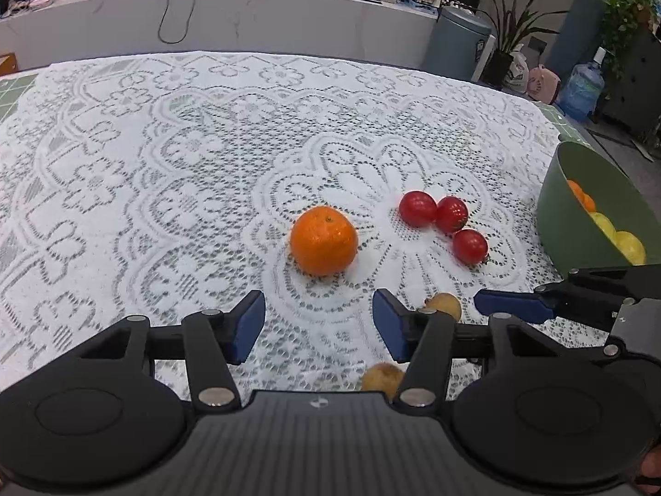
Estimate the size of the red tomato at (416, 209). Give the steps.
Real size: about 3.2 cm
Edge pixels: (398, 209), (436, 209)
Size in pixels = 436 - 398 = 38 px
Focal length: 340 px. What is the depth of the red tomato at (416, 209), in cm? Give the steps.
Distance from the camera = focal length * real size / size in pixels = 340 * 3.2 / 38 = 28.6 cm
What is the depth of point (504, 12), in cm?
146.9
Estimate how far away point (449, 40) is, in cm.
131.1
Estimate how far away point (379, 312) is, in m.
0.13
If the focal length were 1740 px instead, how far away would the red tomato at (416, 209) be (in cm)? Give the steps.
Distance from the camera = focal length * real size / size in pixels = 1740 * 3.2 / 38 = 146.5 cm
